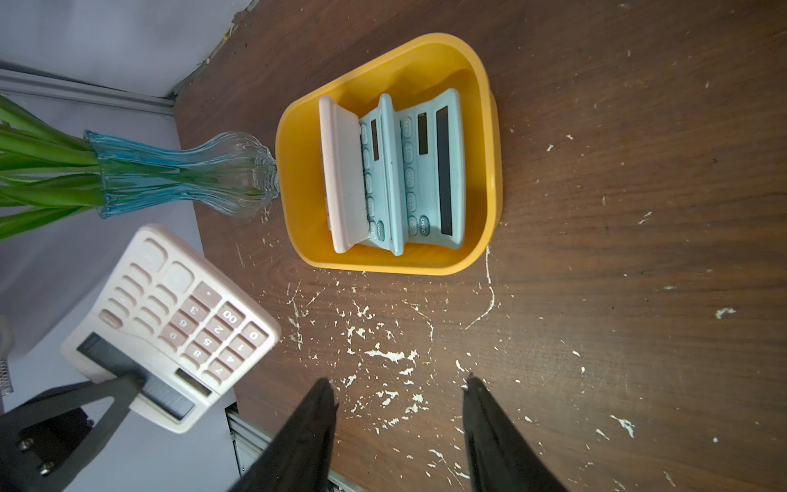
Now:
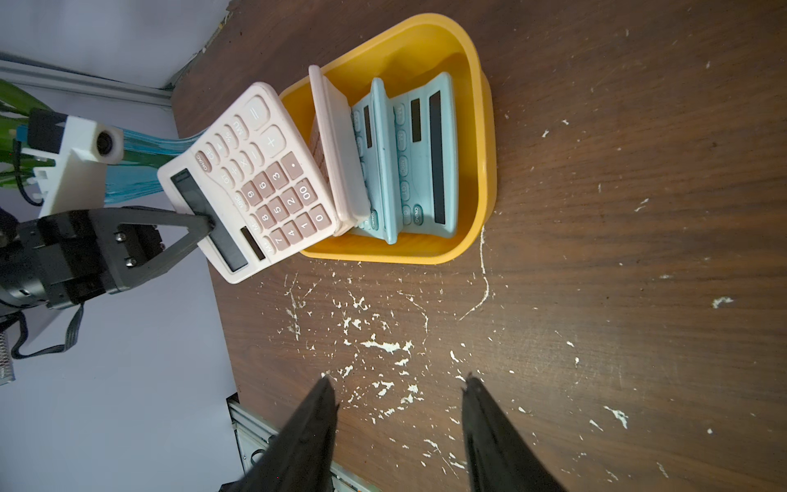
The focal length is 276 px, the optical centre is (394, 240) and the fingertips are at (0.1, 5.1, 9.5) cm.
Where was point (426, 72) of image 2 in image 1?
[433, 86]
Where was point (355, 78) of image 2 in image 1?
[362, 91]
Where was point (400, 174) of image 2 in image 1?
[406, 186]
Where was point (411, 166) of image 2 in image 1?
[417, 178]
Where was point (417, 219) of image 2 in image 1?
[423, 230]
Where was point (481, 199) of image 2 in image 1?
[490, 213]
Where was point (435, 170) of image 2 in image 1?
[442, 183]
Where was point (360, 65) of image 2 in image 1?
[367, 80]
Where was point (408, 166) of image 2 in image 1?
[414, 178]
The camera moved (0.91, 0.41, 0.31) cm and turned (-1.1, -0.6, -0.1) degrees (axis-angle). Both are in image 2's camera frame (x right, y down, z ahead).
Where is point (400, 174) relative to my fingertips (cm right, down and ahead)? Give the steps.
Match in image 1: (406, 186)
Lens distortion: small
Without the rotation = (406, 186) rotated by (1.1, 0.6, 0.1) degrees = (409, 180)
Shift in x = 409 - 400 = 9 px, too small to triangulate
Estimated depth ≈ 25.6 cm
Right of the camera ≈ 0.5 cm
Down from the camera ≈ -5.7 cm
Offset = (right, down, depth) - fingertips = (0.5, -5.7, 25.6) - (0.1, 5.1, 9.5) = (0.4, -10.8, 16.1) cm
Between the fingers? no
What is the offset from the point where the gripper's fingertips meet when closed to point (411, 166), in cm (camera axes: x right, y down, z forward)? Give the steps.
Match in image 1: (417, 178)
Lens distortion: small
Without the rotation = (417, 178) rotated by (1.1, 0.6, 0.1) degrees = (420, 172)
Shift in x = 420 - 411 = 9 px, too small to triangulate
Estimated depth ≈ 24.8 cm
Right of the camera ≈ 1.5 cm
Down from the camera ≈ -6.2 cm
Offset = (right, down, depth) - fingertips = (1.5, -6.2, 24.8) - (0.1, 5.1, 9.5) = (1.4, -11.3, 15.3) cm
Between the fingers? no
